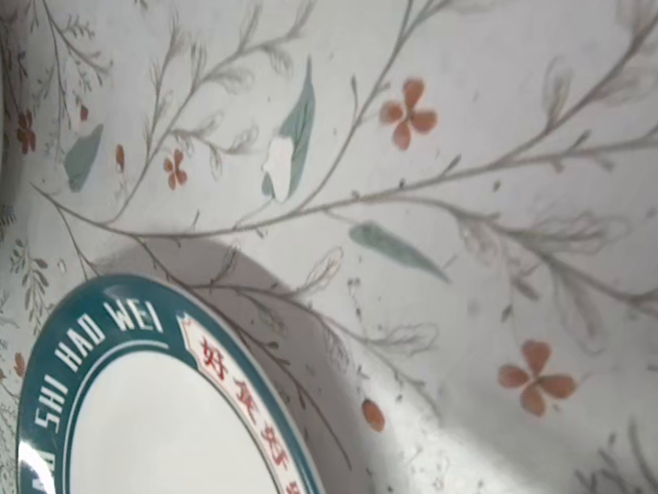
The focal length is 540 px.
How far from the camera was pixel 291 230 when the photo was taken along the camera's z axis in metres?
0.153

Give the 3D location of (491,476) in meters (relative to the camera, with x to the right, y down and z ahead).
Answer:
(0.036, 0.048, 0.117)

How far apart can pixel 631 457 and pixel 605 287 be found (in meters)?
0.031

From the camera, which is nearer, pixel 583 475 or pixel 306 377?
pixel 583 475

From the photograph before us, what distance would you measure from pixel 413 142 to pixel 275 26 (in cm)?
5.5

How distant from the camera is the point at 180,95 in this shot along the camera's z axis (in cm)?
18.2

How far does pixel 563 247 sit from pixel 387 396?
5.2 cm

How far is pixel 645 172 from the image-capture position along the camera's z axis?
103mm

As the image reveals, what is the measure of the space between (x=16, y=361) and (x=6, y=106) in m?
0.115

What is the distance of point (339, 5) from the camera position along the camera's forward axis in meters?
0.144

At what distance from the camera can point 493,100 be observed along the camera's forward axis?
120 mm

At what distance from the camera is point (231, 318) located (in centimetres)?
16.8

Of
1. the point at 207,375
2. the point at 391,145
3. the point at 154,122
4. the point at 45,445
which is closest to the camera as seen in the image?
the point at 391,145

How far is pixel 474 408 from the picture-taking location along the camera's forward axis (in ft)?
0.393

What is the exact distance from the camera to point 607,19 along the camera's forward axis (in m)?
0.108

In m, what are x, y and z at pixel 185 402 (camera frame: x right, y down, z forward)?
(-0.047, 0.048, 0.171)

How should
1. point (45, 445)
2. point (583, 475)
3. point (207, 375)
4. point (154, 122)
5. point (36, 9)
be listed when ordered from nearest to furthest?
point (583, 475)
point (207, 375)
point (154, 122)
point (45, 445)
point (36, 9)

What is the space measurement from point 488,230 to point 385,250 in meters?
0.026

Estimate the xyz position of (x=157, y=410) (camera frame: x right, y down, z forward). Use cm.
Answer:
(-6.0, 5.4, 18.1)

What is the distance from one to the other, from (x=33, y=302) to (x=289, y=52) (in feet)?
0.572

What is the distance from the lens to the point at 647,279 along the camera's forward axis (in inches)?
4.00

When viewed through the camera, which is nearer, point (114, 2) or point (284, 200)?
point (284, 200)
